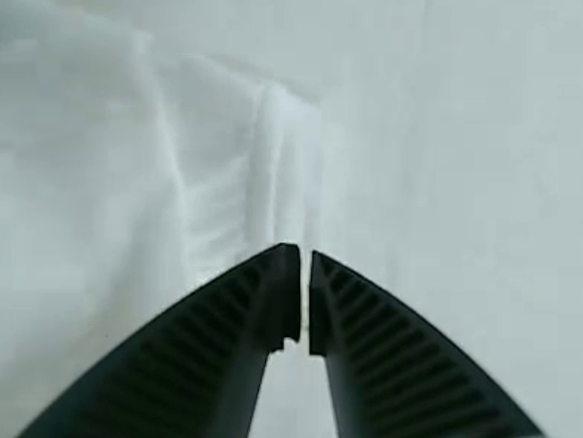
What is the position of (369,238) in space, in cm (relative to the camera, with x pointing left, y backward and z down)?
(-2.5, -21.8, 0.7)

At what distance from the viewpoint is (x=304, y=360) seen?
223 millimetres

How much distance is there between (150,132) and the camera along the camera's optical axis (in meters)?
0.211

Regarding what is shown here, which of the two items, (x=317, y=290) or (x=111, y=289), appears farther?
(x=111, y=289)

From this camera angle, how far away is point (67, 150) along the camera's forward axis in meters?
0.211

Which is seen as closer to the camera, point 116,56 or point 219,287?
point 219,287

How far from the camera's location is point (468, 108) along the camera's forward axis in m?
0.213

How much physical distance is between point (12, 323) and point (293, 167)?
100mm

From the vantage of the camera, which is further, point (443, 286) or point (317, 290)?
point (443, 286)

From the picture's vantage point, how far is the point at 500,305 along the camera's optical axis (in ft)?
0.731

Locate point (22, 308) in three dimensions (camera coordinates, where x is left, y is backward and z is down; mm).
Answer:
(84, -218, 28)

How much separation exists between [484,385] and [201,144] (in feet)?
0.453

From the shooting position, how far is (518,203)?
0.715 feet

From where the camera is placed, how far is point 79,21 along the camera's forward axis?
8.09 inches

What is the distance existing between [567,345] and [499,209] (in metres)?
0.053

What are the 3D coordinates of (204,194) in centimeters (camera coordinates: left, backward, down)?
(2.7, -21.4, -0.8)

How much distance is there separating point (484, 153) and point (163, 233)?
0.107m

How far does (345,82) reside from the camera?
21.1 centimetres

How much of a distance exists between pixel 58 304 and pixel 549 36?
0.179m

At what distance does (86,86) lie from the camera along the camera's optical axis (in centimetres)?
20.8

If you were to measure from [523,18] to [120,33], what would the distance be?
128mm
